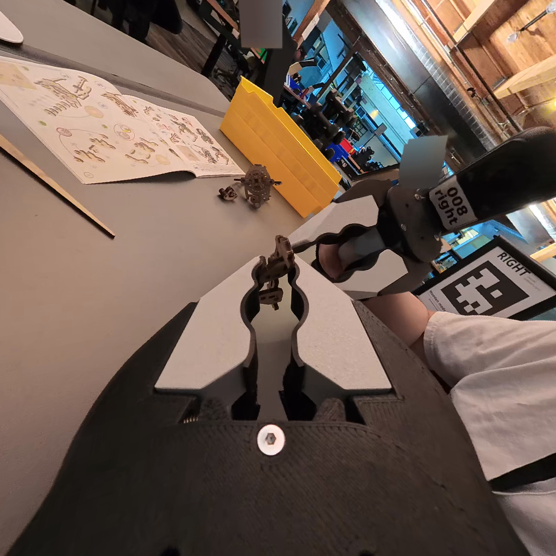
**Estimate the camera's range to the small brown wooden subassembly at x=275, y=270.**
12 centimeters

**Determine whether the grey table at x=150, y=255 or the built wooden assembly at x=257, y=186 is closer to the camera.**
The grey table

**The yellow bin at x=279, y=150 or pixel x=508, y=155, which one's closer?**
Pixel x=508, y=155

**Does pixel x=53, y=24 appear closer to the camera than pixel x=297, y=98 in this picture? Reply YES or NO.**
YES

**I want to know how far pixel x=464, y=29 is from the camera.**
371 centimeters

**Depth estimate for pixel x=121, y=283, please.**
17 centimeters

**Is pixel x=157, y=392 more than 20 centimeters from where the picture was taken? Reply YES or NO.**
NO

